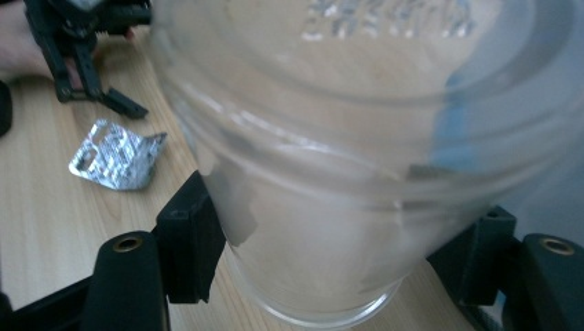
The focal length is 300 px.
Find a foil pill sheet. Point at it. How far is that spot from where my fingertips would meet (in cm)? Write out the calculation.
Where the fingertips would meet: pixel (315, 182), depth ≈ 11.2 cm
Foil pill sheet: pixel (116, 155), depth ≈ 27.6 cm
Forward = object depth - fingertip depth = 27.6 - 11.2 = 16.4 cm
Right of the fingertips ≈ -17.1 cm
Down from the fingertips ≈ -1.6 cm
Total distance = √(forward² + right² + down²) = √(16.4² + (-17.1)² + (-1.6)²) = 23.7 cm
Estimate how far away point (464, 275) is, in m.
0.07
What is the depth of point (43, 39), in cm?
25.4
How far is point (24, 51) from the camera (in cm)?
27.5
